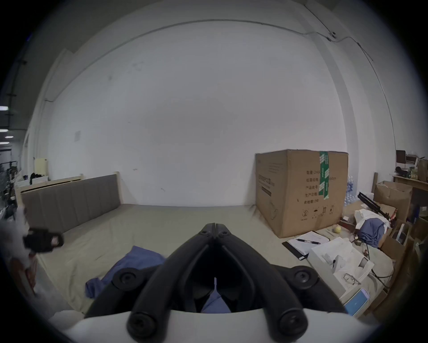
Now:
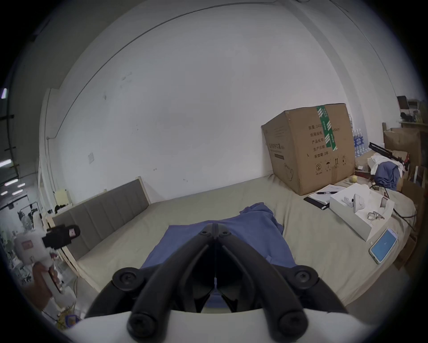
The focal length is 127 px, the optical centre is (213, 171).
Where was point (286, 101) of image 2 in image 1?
[286, 134]
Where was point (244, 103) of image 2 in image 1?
[244, 126]
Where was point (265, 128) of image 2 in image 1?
[260, 157]
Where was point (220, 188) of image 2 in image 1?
[197, 207]
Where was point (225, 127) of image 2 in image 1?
[218, 145]
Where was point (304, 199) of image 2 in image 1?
[283, 243]
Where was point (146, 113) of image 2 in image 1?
[142, 108]
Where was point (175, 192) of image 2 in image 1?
[150, 199]
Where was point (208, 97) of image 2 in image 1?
[209, 110]
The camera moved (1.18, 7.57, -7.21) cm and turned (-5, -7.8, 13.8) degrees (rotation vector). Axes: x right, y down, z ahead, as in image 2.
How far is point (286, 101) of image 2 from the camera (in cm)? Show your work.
Match in image 1: (286, 134)
Lens distortion: too large to triangulate
Estimated depth ~ 104.9 cm
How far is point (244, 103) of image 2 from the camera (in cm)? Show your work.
Match in image 1: (244, 126)
Lens distortion: too large to triangulate
Estimated depth ~ 112.4 cm
